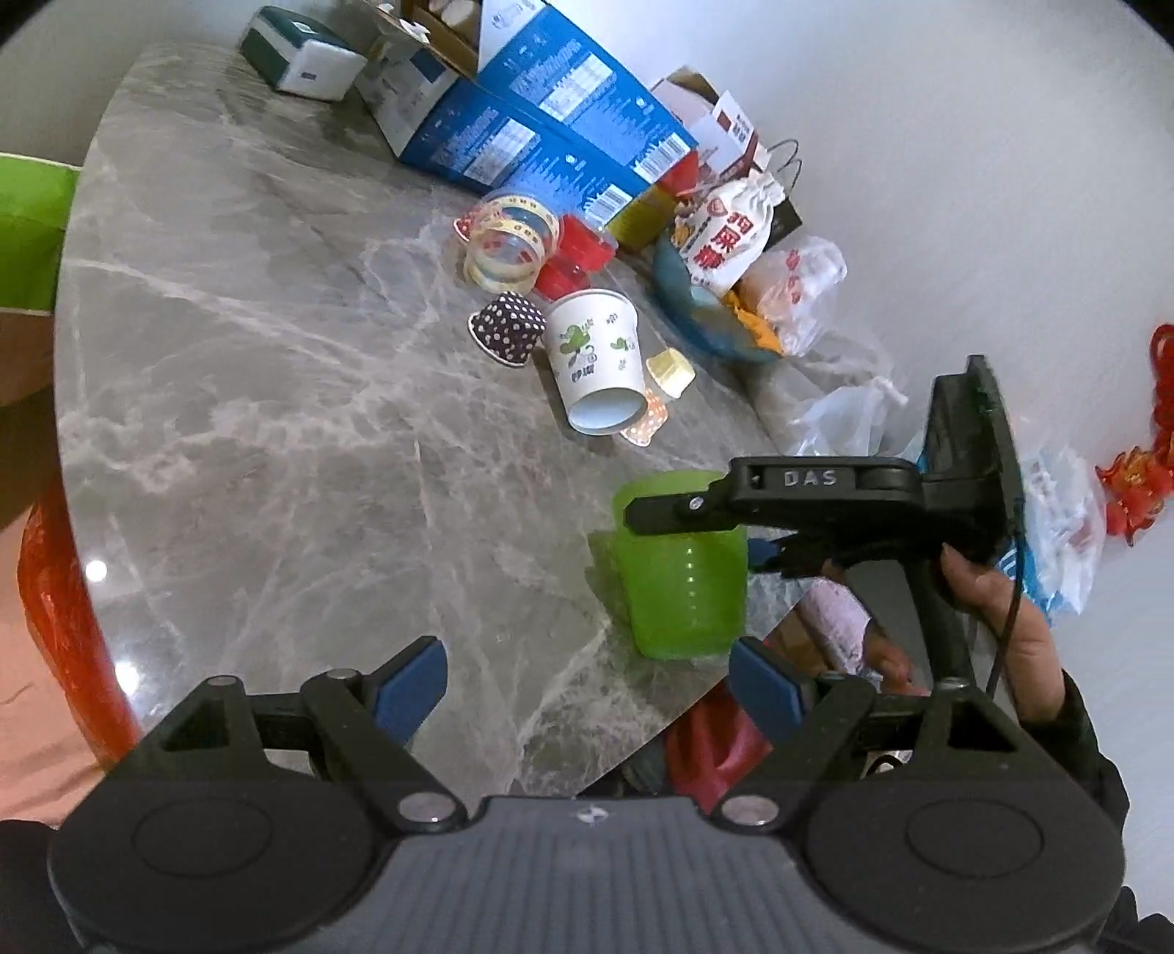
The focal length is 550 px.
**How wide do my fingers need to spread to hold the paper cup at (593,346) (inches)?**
I'd estimate 2.3 in.

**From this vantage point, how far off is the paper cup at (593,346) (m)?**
Estimated at 0.335 m.

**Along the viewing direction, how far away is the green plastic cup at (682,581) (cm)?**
Estimated at 25.7 cm.

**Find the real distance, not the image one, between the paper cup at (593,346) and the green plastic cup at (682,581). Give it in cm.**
Straight line: 16.6 cm.

